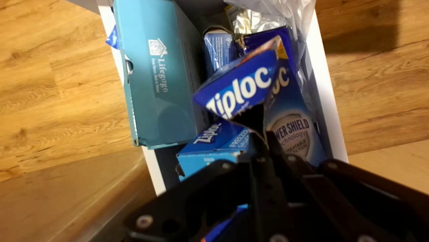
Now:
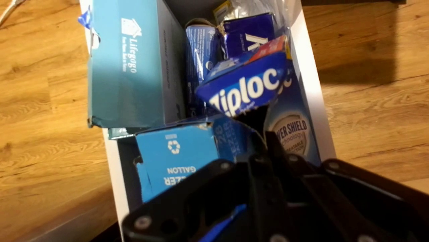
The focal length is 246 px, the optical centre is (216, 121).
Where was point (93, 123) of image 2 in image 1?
[139, 144]
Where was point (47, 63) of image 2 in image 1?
[47, 47]
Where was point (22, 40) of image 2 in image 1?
[16, 24]
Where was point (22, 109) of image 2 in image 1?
[30, 96]
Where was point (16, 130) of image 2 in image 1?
[28, 116]
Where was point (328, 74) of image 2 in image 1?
[331, 43]
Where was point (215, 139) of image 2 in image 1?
hidden
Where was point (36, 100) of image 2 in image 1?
[42, 86]
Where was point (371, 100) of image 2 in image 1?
[372, 68]
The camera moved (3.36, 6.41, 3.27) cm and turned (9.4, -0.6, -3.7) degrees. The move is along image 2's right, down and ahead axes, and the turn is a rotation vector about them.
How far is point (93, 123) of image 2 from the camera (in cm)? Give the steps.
Match in image 1: (139, 144)
Lens distortion: small
Without the rotation = (139, 144) rotated by (-9.4, 0.6, 3.7) degrees = (137, 180)
Shift in y = 180 − 123 = 57 px
Pixels from centre = 180 − 121 = 59 px
Depth = (focal length × move down − pixels from centre × move ahead) ÷ shift = (246 × 6.41 − 59 × 3.27) ÷ 57 = (1576.86 − 192.93) ÷ 57 = 1383.93 ÷ 57 = 24.3 cm
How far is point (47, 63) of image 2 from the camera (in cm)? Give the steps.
Match in image 1: (47, 47)
Lens distortion: small
Without the rotation = (47, 47) rotated by (-9.4, 0.6, 3.7) degrees = (61, 80)
Shift in y = 80 − 63 = 17 px
Pixels from centre = 80 − 121 = -41 px
Depth = (focal length × move down − pixels from centre × move ahead) ÷ shift = (246 × 6.41 − (-41) × 3.27) ÷ 17 = (1576.86 − (-134.07)) ÷ 17 = 1710.93 ÷ 17 = 100.6 cm
